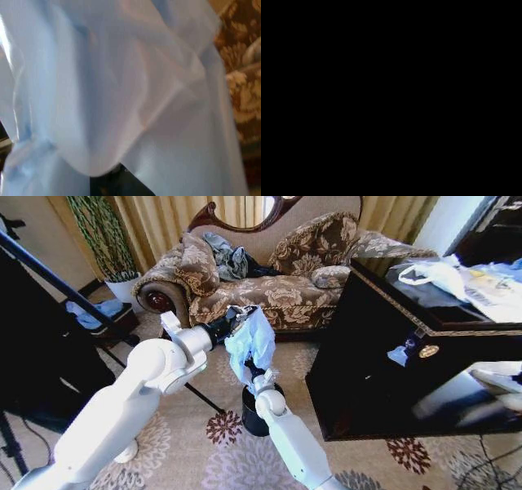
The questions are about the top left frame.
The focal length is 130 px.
- how far is it pixel <252, 75> to pixel <252, 16>
(Unit: inches) Answer in JSON.
- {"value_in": 31.3}
- how far is it pixel <244, 111> to pixel <251, 49>
(Unit: inches) Answer in JSON.
- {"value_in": 19.4}
- how far is it pixel <246, 140> to pixel <228, 61>
(Unit: inches) Answer in JSON.
- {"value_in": 27.9}
- Between pixel <252, 16> and pixel <251, 49>, which is further from where the shot was taken? Answer in JSON.
- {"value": "pixel <252, 16>"}
- Depth reading at pixel <245, 92>? (Unit: inches) Answer in JSON.
- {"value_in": 22.0}
